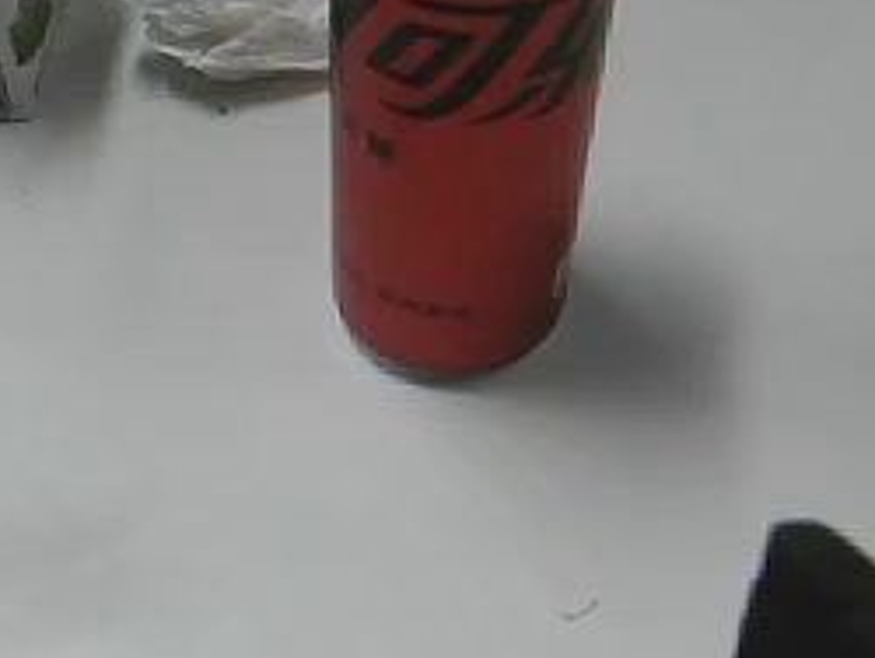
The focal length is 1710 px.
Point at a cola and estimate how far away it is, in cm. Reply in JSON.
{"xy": [474, 40], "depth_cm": 31.6}
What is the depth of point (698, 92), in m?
0.459
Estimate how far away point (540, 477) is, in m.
0.384
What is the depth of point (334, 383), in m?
0.401
